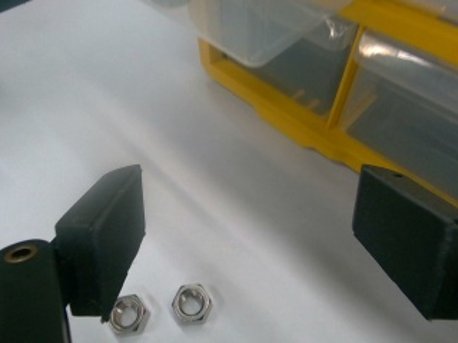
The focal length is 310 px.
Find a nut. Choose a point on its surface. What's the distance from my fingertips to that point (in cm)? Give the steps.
Where the fingertips would meet: pixel (244, 189), depth: about 11.2 cm
Nut: pixel (192, 303), depth: about 19.1 cm
Forward = object depth - fingertip depth = 19.1 - 11.2 = 7.9 cm
Right of the fingertips: about -2.6 cm
Down from the fingertips: about 7.5 cm
Total distance = sqrt(forward^2 + right^2 + down^2) = sqrt(7.9^2 + (-2.6)^2 + 7.5^2) = 11.2 cm
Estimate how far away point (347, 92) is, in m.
0.203
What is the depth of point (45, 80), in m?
0.320
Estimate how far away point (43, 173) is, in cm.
25.5
